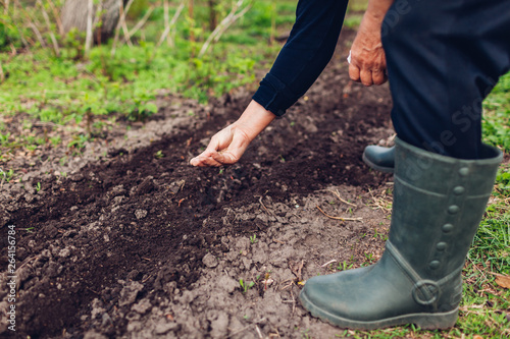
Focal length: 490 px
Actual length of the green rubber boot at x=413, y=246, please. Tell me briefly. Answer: Around 38.7 cm, longest side.
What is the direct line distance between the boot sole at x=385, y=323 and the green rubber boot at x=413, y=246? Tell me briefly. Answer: About 15.7 cm apart.
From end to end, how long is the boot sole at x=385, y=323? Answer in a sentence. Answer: That's around 27.7 cm.
